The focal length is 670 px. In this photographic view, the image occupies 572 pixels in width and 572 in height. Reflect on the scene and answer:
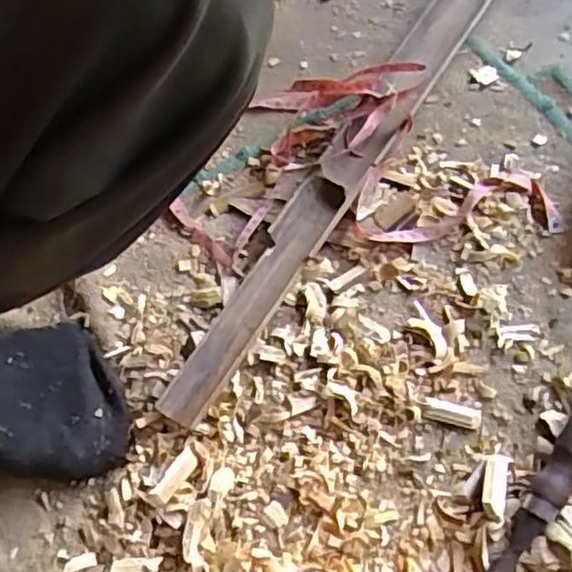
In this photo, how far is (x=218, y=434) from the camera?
0.502 meters

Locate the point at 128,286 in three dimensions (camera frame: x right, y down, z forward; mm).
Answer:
(-129, -1, 563)

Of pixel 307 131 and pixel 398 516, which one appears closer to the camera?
pixel 398 516

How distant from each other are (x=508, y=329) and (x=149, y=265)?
295 mm

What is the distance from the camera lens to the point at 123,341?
1.768ft

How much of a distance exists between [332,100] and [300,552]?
38.2cm

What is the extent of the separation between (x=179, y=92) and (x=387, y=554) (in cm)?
34.8

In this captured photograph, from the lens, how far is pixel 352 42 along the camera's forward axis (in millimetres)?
659

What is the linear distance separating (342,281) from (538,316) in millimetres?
155

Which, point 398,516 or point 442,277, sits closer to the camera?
point 398,516

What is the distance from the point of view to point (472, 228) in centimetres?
54.9

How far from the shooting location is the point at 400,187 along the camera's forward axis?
0.573 metres

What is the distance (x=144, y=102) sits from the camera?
24.2 cm

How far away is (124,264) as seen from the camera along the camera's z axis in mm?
573

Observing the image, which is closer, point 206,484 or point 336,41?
point 206,484

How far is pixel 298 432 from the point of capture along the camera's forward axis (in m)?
0.500

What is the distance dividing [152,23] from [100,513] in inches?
14.61

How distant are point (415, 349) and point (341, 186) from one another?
0.487 feet

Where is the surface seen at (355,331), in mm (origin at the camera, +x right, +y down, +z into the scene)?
(55, 34, 522)

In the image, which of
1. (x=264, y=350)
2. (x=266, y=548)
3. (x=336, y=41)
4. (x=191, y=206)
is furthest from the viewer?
(x=336, y=41)

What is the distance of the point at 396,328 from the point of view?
523 millimetres

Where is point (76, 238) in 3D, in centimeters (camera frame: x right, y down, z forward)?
(-9.2, -2.2, 30.2)

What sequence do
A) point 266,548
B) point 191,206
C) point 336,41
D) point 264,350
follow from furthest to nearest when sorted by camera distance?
1. point 336,41
2. point 191,206
3. point 264,350
4. point 266,548
